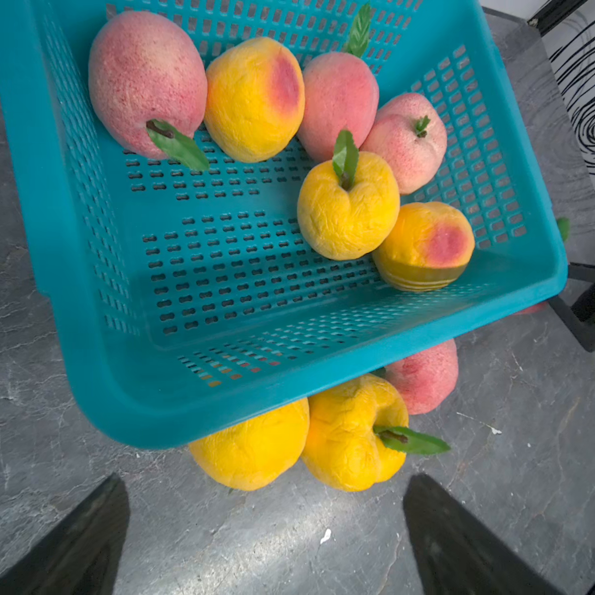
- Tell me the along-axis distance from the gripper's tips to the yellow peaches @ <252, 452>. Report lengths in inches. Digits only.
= 2.4
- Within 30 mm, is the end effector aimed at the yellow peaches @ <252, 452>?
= No.
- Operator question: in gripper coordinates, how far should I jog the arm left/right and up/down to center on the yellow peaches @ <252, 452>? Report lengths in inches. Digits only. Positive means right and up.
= -0.3, -2.3
